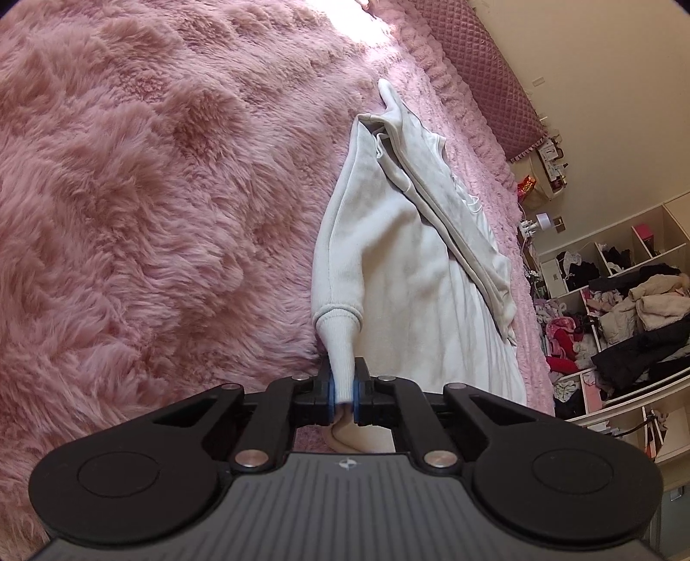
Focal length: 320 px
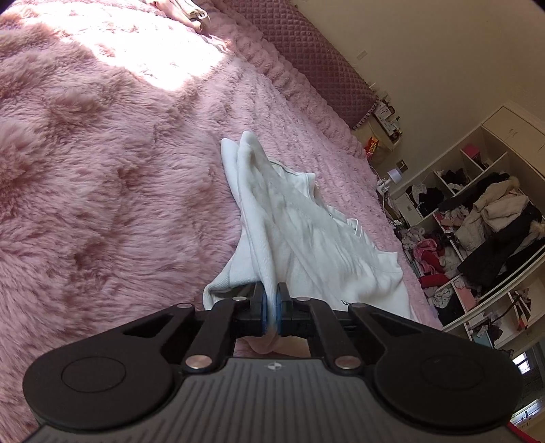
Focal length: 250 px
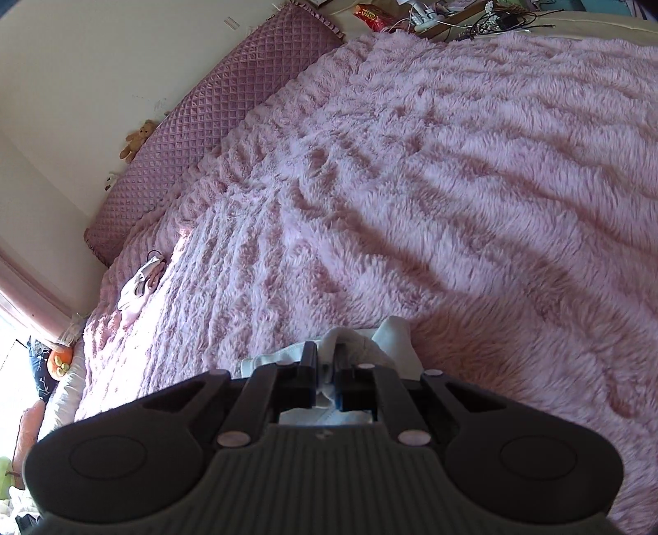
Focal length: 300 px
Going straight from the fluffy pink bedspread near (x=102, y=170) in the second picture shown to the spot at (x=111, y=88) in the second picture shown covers 10.5 cm.
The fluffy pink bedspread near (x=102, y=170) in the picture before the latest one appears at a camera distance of 13.7 cm.
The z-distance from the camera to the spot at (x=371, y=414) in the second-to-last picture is 4.3 cm.
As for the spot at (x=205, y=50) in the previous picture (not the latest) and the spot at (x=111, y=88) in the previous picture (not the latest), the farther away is the spot at (x=205, y=50) in the previous picture (not the latest).
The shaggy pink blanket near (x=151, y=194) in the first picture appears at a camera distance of 11.1 cm.
